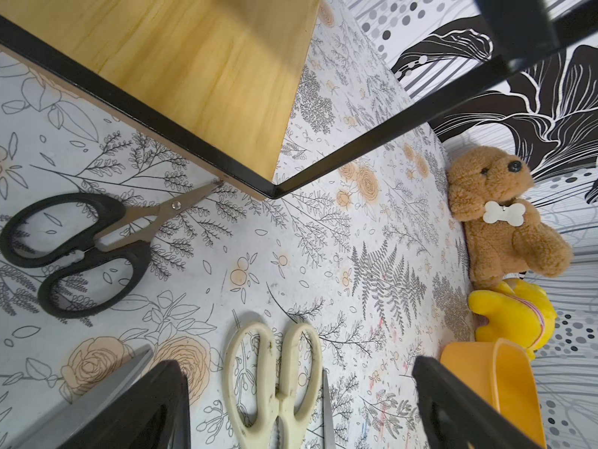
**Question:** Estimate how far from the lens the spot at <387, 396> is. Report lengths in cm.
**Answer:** 26.0

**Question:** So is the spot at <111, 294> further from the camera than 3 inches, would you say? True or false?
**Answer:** true

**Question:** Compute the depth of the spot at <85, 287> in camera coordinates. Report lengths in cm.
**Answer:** 12.9

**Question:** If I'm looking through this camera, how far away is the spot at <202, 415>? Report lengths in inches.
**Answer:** 6.0

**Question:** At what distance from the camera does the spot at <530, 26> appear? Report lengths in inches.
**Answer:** 3.1

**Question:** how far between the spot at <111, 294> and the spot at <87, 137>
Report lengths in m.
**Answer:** 0.085

